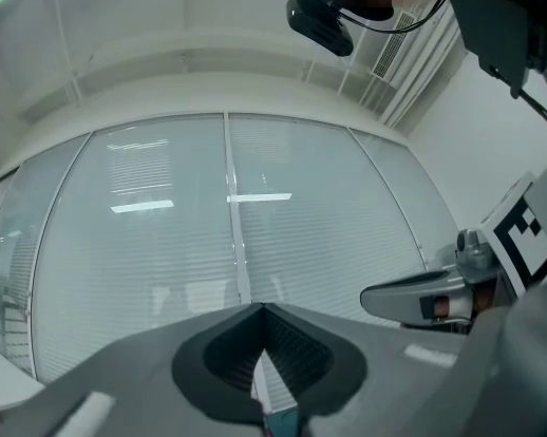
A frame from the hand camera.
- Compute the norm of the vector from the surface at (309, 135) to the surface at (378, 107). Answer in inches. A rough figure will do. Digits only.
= 72
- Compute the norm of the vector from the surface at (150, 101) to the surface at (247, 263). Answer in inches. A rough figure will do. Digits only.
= 59
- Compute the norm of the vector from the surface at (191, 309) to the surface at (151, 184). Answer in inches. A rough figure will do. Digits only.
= 22
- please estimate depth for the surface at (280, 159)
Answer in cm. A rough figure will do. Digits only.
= 86
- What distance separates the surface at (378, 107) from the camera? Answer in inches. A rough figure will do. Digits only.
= 73
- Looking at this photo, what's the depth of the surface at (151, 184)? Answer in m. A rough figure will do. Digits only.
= 0.60
